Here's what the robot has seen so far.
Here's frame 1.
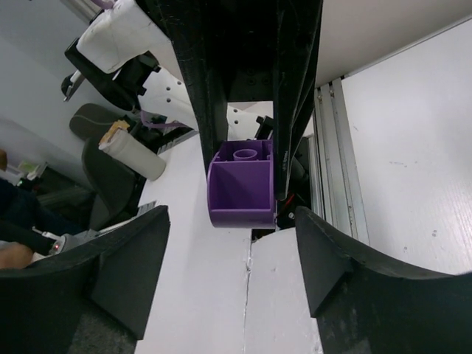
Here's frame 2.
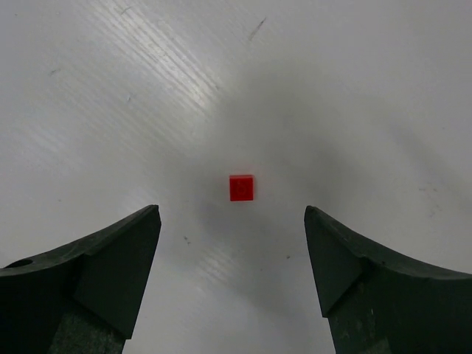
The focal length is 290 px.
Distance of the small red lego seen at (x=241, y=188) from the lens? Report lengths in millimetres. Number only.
197
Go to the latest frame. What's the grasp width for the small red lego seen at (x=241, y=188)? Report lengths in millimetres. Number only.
16
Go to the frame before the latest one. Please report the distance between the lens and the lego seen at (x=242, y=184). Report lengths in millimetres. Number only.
148
